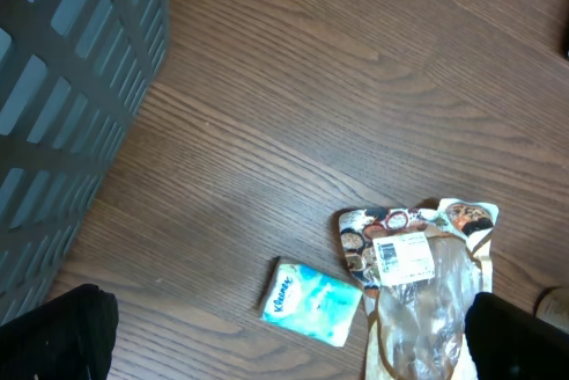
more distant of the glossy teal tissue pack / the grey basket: The glossy teal tissue pack
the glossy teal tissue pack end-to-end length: 75 mm
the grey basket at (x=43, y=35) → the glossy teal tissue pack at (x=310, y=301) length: 259 mm
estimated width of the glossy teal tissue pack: 51 mm
